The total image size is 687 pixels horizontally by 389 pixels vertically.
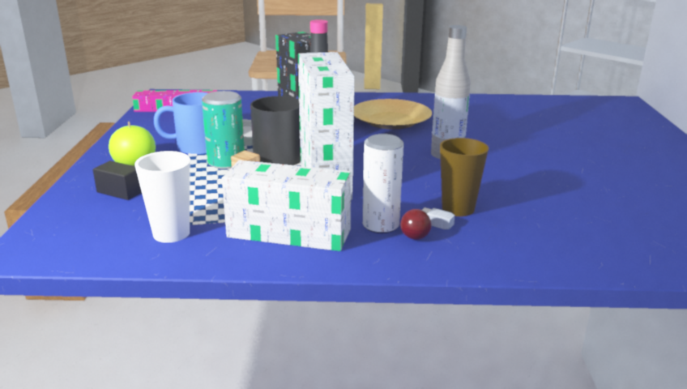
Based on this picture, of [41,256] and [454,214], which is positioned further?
[454,214]

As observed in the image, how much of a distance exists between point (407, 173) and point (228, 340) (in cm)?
103.4

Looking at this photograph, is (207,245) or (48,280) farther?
(207,245)

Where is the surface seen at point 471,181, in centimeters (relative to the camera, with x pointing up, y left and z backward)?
(1.9, -18.5, -94.0)

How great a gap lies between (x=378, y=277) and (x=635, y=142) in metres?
0.708

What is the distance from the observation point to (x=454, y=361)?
6.047ft

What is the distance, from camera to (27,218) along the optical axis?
0.955m

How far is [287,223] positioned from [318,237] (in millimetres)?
47

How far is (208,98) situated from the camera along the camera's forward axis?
1082 millimetres

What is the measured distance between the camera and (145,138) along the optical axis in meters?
1.096

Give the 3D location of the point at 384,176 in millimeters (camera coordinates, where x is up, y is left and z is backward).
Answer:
(25, -56, -879)

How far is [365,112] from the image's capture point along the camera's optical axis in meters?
1.372

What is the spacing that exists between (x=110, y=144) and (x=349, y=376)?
0.994 m

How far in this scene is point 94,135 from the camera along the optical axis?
2.516m

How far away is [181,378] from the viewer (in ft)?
5.805

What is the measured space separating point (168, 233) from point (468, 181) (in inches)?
16.99

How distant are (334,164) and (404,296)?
260mm

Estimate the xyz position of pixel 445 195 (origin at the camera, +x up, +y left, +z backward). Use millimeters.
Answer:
(-2, -152, -968)

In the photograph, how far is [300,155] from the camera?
44.06 inches

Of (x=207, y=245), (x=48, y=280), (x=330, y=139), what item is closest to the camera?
(x=48, y=280)

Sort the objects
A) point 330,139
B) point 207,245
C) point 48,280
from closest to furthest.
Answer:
1. point 48,280
2. point 207,245
3. point 330,139

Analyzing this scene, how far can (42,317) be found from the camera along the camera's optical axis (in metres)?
2.012
